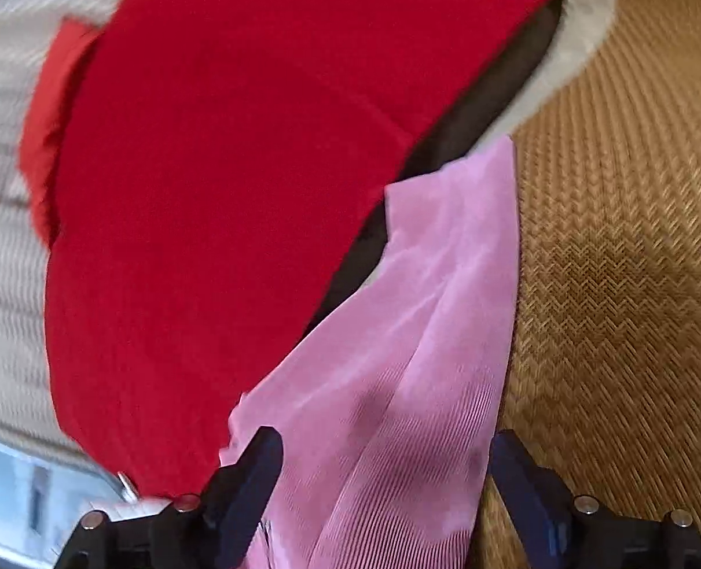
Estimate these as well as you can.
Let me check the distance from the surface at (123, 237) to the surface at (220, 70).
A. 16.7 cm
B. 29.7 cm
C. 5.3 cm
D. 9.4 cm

B

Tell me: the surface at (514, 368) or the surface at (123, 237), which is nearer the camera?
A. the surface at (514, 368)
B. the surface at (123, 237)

A

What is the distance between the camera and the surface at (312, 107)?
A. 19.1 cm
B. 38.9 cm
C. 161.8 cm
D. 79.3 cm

B

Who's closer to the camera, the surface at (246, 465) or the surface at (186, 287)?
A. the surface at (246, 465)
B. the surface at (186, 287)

A

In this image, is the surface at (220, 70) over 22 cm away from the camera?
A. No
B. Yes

B

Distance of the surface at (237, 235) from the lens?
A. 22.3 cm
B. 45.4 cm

B

